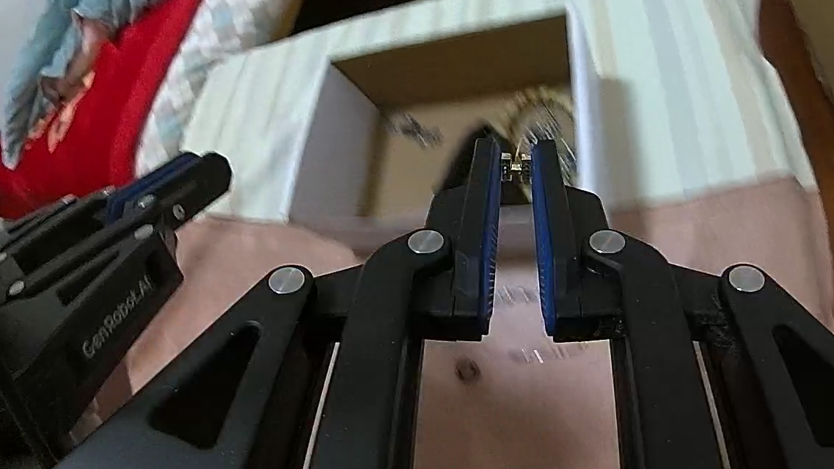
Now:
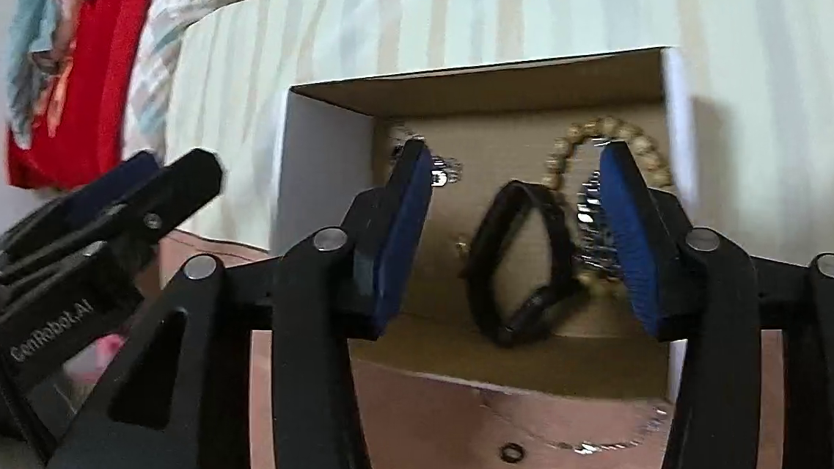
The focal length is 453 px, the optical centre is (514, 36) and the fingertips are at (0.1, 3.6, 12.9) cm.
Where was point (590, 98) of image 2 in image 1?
[525, 75]
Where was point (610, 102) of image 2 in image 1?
[539, 81]
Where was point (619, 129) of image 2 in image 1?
[542, 98]
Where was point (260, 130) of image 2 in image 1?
[280, 126]
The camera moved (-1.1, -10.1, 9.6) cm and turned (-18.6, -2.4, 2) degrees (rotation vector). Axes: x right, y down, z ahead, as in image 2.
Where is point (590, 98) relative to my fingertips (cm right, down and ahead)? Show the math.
In image 1: (525, 75)
Lens distortion: small
Without the rotation = (525, 75) rotated by (18.6, 2.4, -2) degrees = (543, -75)
Disparity in y = -75 - 98 = -173 px
Pixels from centre = -75 - 36 = -111 px
Depth = (focal length * move down - pixels from centre * move ahead) / disparity = (453 * (-10.1) - (-111) * 9.6) / (-173) = (-4575.3 - (-1065.6)) / (-173) = -3509.7 / (-173) = 20.3 cm
Right of the camera = (x - centre x) * depth / focal length = (590 - 514) * 20.3 / 453 = 3.4 cm
Down from the camera = (y - centre y) * depth / focal length = (98 - 36) * 20.3 / 453 = 2.8 cm
From the fingertips = (right, down, depth) - fingertips = (3.4, 2.8, 20.3) - (0.1, 3.6, 12.9) = (3.3, -0.8, 7.4) cm
Would the fingertips close on that exact spot? no
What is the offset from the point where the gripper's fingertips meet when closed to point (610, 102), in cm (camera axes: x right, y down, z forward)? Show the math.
In image 1: (539, 81)
Lens distortion: small
Without the rotation = (539, 81) rotated by (18.6, 2.4, -2) degrees = (558, -69)
Disparity in y = -69 - 102 = -171 px
Pixels from centre = -69 - 36 = -105 px
Depth = (focal length * move down - pixels from centre * move ahead) / disparity = (453 * (-10.1) - (-105) * 9.6) / (-171) = (-4575.3 - (-1008)) / (-171) = -3567.3 / (-171) = 20.9 cm
Right of the camera = (x - centre x) * depth / focal length = (610 - 514) * 20.9 / 453 = 4.4 cm
Down from the camera = (y - centre y) * depth / focal length = (102 - 36) * 20.9 / 453 = 3.0 cm
From the fingertips = (right, down, depth) - fingertips = (4.4, 3.0, 20.9) - (0.1, 3.6, 12.9) = (4.3, -0.6, 8.0) cm
Would the fingertips close on that exact spot? no
